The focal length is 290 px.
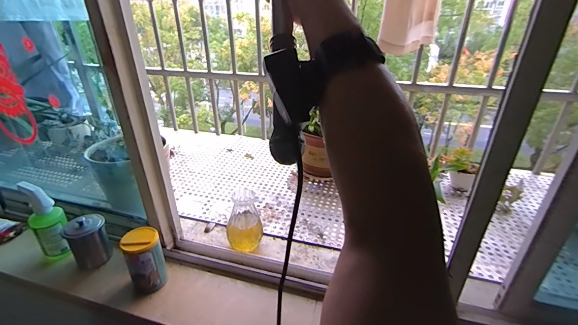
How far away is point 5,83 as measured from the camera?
2.120 feet

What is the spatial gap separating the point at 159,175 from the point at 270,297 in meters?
0.330

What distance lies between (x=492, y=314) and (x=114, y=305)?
0.674 metres

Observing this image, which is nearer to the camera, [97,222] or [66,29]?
[97,222]

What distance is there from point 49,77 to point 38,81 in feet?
0.156

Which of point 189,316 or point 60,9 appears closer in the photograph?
point 189,316

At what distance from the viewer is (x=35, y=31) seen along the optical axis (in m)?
1.349

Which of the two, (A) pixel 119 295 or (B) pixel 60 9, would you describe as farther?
(B) pixel 60 9

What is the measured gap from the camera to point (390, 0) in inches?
23.19

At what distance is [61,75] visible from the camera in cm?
143.8

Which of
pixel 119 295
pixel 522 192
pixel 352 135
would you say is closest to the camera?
pixel 352 135

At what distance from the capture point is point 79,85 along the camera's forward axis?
4.996 ft

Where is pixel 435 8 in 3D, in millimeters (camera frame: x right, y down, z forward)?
(365, -386, 743)

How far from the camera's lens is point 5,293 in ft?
3.469

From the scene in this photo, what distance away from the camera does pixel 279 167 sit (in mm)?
1131

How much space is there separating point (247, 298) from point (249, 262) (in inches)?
3.76

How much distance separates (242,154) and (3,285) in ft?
3.229

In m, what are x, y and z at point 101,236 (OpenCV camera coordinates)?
(-0.404, 0.160, 0.628)

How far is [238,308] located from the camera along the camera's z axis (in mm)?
550

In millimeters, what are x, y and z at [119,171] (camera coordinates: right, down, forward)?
(-437, 23, 753)

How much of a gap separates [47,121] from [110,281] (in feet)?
3.263

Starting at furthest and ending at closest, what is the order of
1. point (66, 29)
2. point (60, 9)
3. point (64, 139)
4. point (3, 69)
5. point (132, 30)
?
point (66, 29), point (64, 139), point (60, 9), point (3, 69), point (132, 30)

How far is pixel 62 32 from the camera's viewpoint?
1.412 meters
